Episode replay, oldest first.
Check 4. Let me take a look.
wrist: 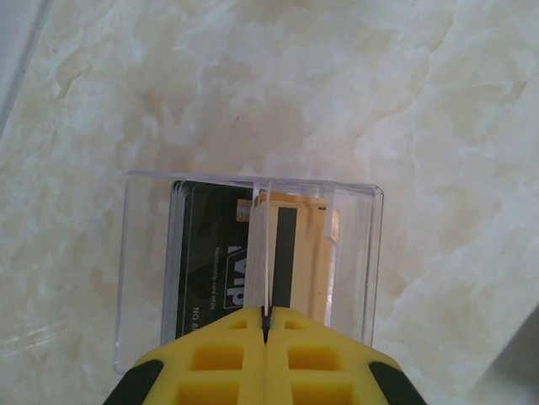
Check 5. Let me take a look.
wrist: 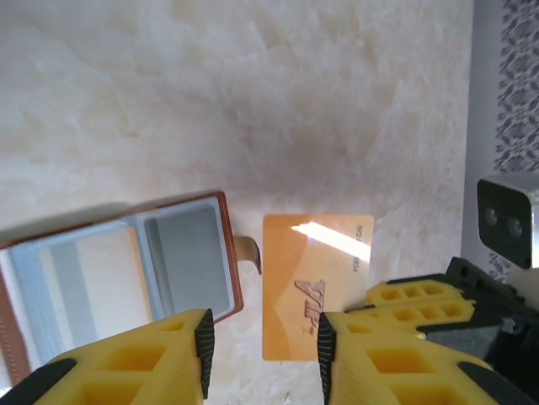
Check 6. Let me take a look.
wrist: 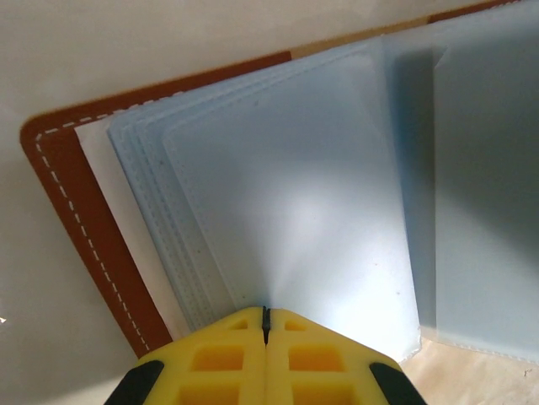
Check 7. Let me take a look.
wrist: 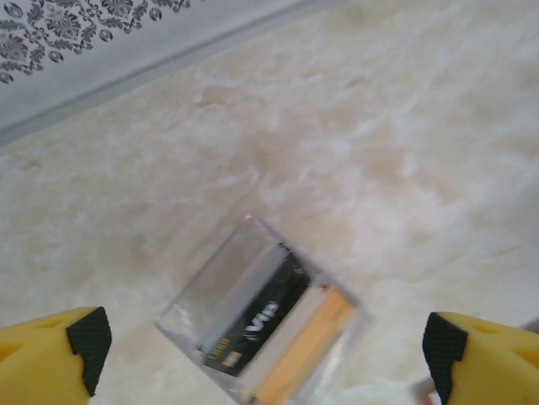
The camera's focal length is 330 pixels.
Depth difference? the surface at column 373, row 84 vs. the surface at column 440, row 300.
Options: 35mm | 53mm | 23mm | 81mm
81mm

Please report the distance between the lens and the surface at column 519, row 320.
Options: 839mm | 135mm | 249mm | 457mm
249mm

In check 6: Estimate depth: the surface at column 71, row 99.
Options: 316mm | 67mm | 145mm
67mm

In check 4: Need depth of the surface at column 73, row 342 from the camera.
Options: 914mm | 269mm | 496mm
269mm

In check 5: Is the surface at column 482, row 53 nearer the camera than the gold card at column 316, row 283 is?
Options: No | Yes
No

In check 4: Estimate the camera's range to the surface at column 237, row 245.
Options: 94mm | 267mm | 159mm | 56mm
159mm

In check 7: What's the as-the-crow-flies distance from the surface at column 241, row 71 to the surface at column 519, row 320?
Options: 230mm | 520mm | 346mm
346mm

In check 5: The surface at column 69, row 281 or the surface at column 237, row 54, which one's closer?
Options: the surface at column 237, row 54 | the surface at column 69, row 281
the surface at column 69, row 281

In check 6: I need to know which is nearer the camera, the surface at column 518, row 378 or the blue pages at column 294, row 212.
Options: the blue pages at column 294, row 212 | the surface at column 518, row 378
the blue pages at column 294, row 212

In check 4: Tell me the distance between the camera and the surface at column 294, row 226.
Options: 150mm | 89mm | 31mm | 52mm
150mm

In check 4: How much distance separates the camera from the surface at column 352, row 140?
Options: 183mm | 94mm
183mm

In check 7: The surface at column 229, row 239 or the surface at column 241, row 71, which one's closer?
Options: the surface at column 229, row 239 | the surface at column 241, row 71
the surface at column 229, row 239

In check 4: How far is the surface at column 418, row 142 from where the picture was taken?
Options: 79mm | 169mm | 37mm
169mm

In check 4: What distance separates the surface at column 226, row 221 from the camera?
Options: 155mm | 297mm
155mm

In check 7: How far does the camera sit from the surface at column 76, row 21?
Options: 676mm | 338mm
338mm

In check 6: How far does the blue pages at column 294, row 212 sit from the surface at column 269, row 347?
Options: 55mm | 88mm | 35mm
35mm

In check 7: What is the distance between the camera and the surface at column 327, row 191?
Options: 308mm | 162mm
308mm

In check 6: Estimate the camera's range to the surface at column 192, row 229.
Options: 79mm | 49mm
79mm

